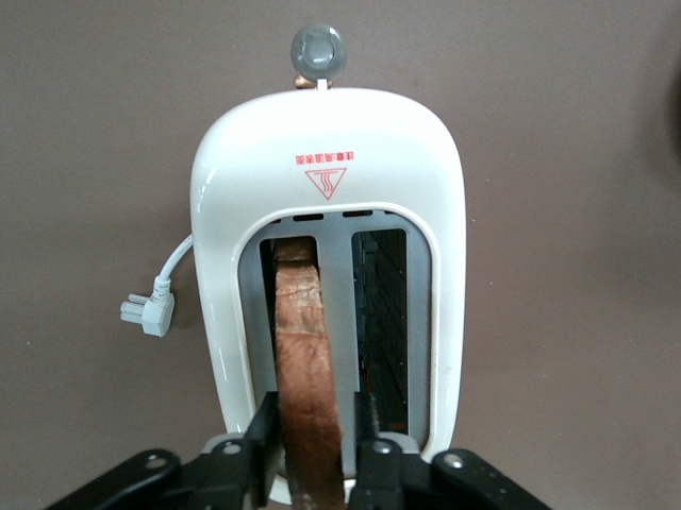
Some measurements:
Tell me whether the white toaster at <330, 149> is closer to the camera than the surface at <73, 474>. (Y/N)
Y

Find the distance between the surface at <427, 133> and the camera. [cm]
17.7 cm

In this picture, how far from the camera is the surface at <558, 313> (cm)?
40.0 cm

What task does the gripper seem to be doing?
Moving bread in or out of a toaster

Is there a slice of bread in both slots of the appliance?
No, only the left one

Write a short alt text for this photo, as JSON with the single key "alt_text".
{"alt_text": "A black gripper holding a brown slice of bread at the left slot of a white two-slot toaster on a brown surface"}

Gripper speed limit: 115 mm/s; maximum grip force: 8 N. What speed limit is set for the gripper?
115 mm/s

